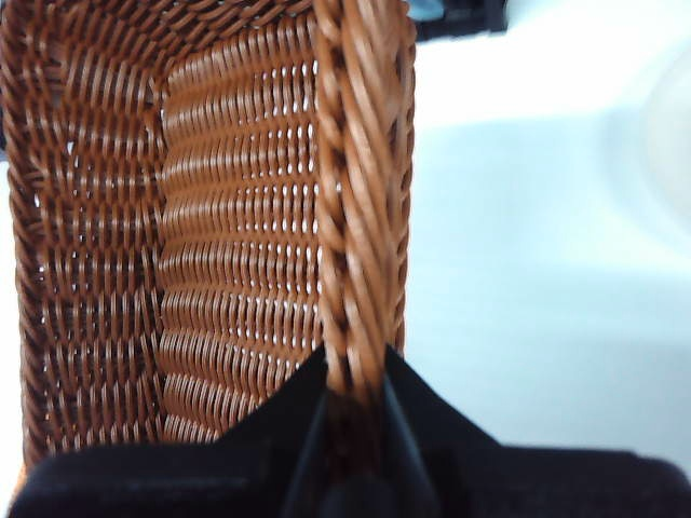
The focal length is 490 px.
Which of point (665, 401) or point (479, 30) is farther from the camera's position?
point (479, 30)

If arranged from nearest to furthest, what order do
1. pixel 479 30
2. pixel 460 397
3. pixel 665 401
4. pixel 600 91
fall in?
pixel 665 401
pixel 460 397
pixel 600 91
pixel 479 30

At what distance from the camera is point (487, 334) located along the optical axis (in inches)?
13.16

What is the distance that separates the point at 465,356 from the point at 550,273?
81 mm

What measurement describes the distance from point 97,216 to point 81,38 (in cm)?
8.1

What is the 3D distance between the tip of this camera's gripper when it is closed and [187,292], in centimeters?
13.4

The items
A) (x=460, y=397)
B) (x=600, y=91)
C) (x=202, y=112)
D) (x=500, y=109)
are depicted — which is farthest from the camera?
(x=500, y=109)

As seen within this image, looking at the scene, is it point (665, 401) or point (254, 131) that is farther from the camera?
point (665, 401)

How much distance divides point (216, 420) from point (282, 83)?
0.477 feet

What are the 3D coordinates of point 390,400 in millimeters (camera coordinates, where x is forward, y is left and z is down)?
(101, -8, 30)

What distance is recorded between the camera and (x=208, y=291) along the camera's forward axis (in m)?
0.221

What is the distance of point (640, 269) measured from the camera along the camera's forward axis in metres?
0.311

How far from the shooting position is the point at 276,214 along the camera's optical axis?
0.197 meters

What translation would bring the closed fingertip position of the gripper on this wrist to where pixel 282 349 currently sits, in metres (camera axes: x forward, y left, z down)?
(0.069, 0.029, 0.007)

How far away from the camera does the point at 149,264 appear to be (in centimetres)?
24.2

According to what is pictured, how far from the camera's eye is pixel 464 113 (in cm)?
42.3

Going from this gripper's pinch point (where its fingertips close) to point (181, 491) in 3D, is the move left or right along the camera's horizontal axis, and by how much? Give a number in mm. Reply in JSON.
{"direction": "left", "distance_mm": 20}

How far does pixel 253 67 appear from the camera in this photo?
0.687ft

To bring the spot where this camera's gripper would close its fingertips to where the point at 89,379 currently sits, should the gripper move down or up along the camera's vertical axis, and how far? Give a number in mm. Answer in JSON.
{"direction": "down", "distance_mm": 26}

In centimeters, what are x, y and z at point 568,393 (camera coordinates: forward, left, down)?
(29.8, -13.1, 8.3)

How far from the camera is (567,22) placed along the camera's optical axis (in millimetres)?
420

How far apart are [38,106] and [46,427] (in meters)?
0.139

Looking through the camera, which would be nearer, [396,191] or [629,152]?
[396,191]

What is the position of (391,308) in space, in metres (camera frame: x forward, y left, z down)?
(0.117, -0.009, 0.012)

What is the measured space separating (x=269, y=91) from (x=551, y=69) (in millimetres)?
296

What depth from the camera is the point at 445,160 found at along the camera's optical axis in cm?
41.1

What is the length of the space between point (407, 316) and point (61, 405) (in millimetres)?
226
